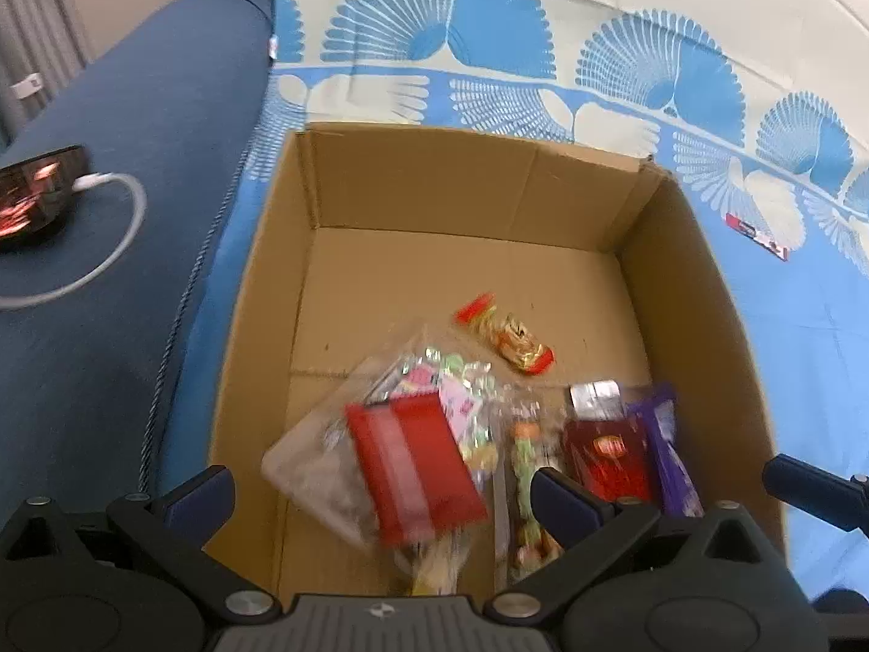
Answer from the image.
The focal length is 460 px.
To find the purple wrapper in the image after spotting the red-gold sweet, should I look left or right?
right
Which direction, right or left in the image, do you nudge the purple wrapper to move it farther from the red-gold sweet?
right
Sliding the red pouch straight sideways out of the frame, which way is the longer trip, right or left?
left
